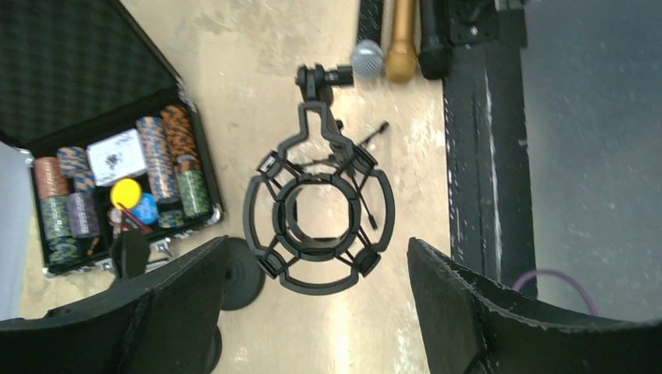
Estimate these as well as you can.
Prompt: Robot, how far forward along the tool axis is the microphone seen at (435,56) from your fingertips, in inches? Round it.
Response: 15 inches.

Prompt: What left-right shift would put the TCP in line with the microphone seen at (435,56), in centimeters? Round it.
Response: Right: 15 centimeters.

